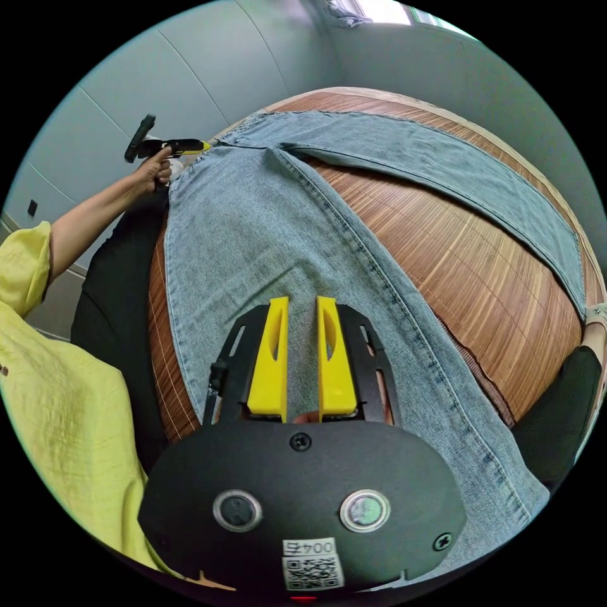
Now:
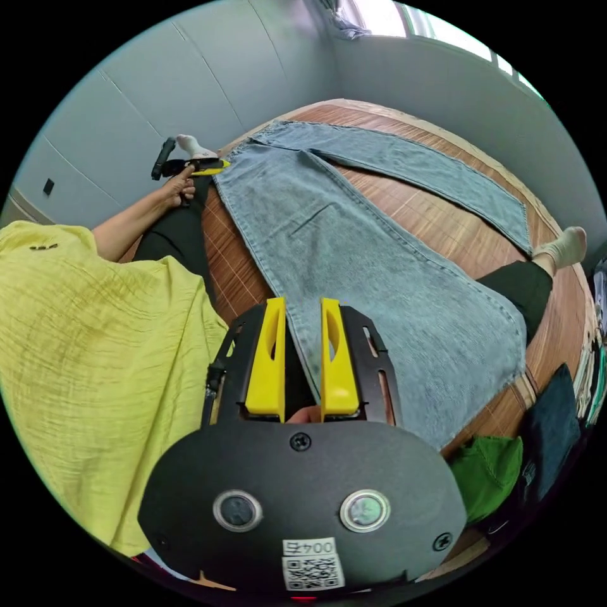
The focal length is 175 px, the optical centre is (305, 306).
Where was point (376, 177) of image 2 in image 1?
[393, 186]
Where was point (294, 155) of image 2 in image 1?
[258, 156]
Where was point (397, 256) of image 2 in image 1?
[424, 398]
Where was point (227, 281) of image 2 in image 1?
[160, 370]
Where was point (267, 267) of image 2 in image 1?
[193, 375]
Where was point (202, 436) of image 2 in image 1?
on the gripper
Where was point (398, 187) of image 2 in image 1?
[433, 207]
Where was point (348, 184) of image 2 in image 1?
[338, 203]
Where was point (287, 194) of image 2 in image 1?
[231, 228]
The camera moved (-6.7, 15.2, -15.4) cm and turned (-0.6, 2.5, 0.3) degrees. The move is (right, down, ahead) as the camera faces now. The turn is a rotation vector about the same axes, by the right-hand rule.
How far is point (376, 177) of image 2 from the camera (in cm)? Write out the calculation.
Match in image 1: (393, 186)
Lens distortion: too large to triangulate
Depth by eye ≈ 33.2 cm
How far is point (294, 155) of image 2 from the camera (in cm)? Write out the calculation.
Match in image 1: (258, 156)
Lens distortion: too large to triangulate
Depth by eye ≈ 40.0 cm
